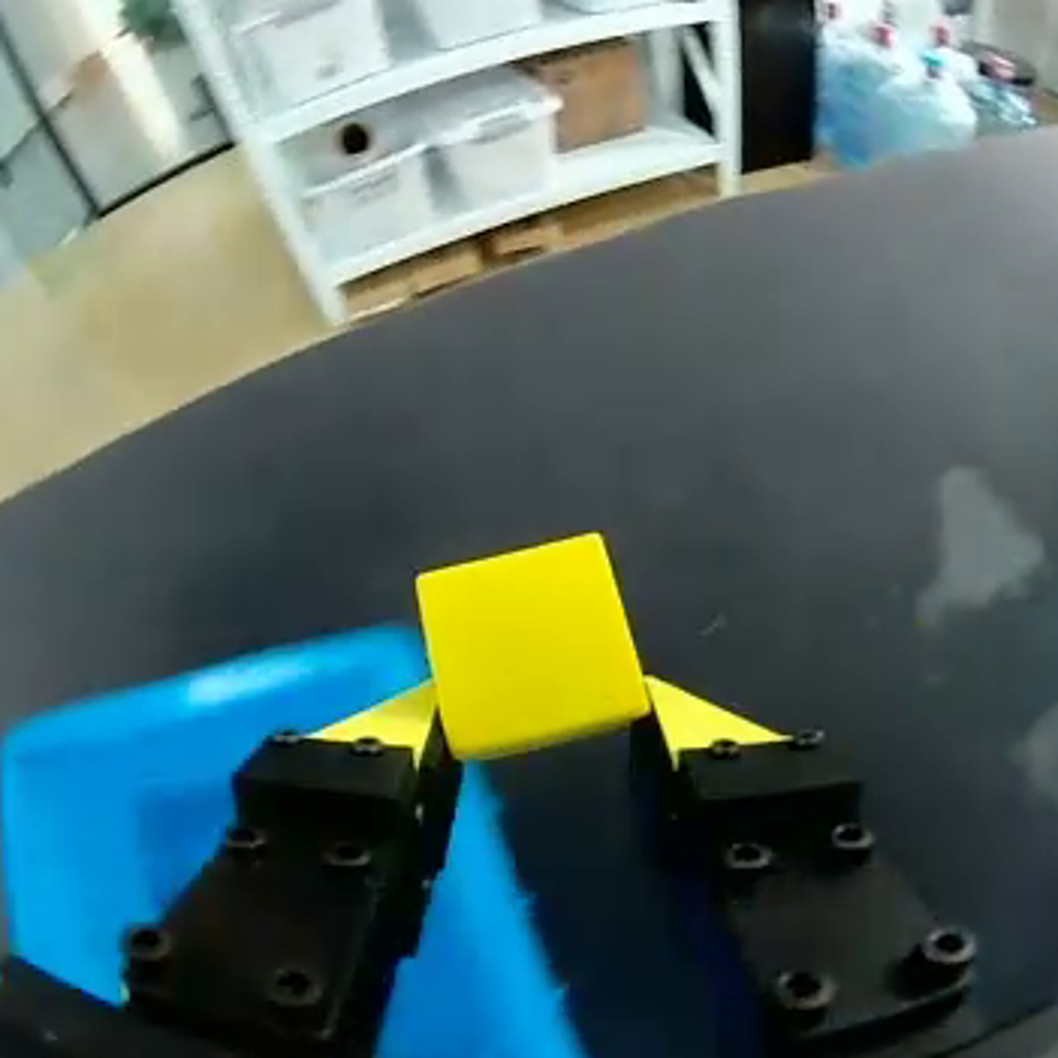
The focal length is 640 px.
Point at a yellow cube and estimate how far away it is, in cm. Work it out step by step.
Pixel: (525, 628)
Edges: (434, 671), (624, 626)
Size in the image = √((624 − 434)² + (671 − 626)²) = 195 px
True size ≈ 3.2 cm
Depth = focal length × true size ÷ size in the image = 640 × 3.2 ÷ 195 = 10.5 cm
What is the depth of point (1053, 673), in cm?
17.4
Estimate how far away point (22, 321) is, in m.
2.007
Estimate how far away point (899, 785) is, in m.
0.168
